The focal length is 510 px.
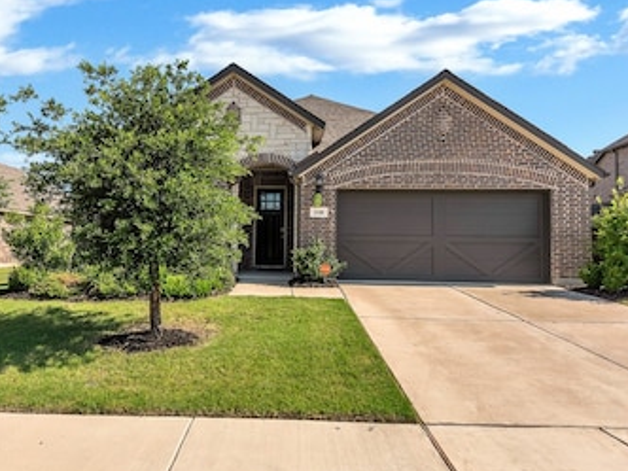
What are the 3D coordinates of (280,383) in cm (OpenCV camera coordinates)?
(-36, 152, 530)

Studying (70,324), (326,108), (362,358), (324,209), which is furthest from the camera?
(326,108)

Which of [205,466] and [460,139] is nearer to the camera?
[205,466]

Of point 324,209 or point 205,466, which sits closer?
point 205,466

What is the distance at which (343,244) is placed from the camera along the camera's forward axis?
14.3 metres

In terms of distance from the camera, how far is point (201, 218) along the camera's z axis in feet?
21.2

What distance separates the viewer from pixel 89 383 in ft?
16.9

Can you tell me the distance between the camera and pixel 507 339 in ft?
25.1

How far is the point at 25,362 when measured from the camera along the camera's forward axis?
5.84 meters

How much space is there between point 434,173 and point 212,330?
846 cm

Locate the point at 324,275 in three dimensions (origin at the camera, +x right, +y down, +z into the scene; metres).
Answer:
(0.20, 0.97, 12.75)

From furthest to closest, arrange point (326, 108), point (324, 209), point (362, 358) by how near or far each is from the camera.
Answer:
point (326, 108), point (324, 209), point (362, 358)

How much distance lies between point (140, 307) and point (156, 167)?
402 cm

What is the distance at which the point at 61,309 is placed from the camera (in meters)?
9.33

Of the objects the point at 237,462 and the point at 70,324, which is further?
the point at 70,324

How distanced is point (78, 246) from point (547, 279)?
12.0m

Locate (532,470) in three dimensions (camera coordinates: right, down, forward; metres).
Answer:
(1.48, 1.61, 3.72)

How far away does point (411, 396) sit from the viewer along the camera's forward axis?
5.18 metres

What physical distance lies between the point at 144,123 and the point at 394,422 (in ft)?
15.4

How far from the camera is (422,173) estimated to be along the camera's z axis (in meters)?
14.0

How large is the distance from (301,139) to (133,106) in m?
8.63

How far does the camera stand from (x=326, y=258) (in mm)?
13006

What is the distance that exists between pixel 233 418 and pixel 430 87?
11503 mm
